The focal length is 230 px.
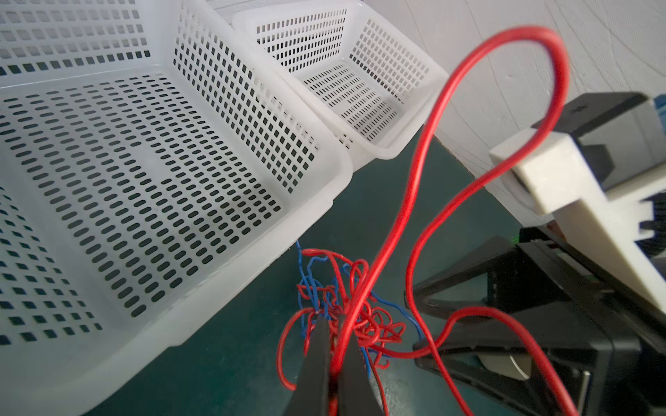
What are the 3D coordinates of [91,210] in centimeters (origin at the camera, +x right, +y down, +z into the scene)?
(-22.2, 1.0, 21.7)

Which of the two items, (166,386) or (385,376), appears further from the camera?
(385,376)

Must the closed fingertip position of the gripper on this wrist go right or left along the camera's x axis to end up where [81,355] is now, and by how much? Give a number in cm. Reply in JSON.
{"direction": "left", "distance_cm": 13.7}

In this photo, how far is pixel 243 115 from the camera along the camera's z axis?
29.6 cm

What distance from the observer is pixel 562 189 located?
95 millimetres

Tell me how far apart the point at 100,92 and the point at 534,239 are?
1.498 ft

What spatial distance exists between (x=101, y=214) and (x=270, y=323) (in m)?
0.19

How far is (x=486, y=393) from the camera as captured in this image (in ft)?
0.41

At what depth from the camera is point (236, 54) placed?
0.880ft

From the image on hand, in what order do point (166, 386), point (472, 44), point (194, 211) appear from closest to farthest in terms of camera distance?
point (166, 386) → point (194, 211) → point (472, 44)

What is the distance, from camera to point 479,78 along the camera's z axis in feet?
1.61

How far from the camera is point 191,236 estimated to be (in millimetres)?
243

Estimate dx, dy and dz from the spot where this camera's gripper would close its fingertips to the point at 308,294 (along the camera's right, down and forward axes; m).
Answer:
(-0.023, 0.049, 0.168)

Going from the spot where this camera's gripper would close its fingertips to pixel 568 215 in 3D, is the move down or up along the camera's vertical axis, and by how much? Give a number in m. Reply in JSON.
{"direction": "up", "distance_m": 0.044}

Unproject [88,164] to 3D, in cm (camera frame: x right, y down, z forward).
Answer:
(-24.3, -3.3, 23.5)

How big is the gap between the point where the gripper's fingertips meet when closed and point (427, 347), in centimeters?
7.3

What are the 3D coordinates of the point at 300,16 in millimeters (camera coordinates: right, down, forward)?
(-46, -275, 375)

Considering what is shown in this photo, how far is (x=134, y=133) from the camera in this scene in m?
0.27

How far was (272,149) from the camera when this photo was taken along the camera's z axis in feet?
0.95

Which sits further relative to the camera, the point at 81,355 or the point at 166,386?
the point at 166,386

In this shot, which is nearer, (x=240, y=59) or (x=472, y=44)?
(x=240, y=59)

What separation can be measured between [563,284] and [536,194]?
0.06 m

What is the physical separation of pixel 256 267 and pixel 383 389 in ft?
0.67

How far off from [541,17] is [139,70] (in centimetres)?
64.1

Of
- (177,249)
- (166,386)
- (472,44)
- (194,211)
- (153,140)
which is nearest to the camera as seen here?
(166,386)

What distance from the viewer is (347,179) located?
0.754 ft

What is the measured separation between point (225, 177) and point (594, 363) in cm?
31.6
